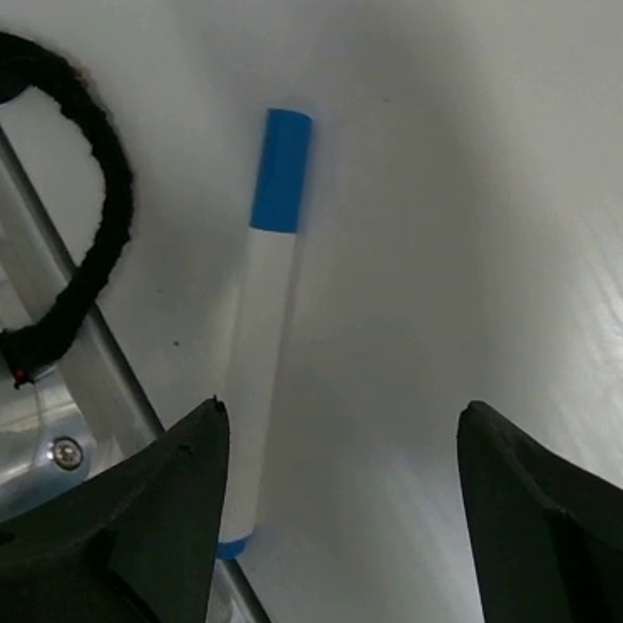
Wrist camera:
### Could you tell me the width of the blue cap? No need to be exact.
0.01m

### If you measured the blue cap with a tape, what would you get along its longest side? No need to be exact.
0.03m

### What's the range from the camera to the blue cap? No need to be exact.
0.17m

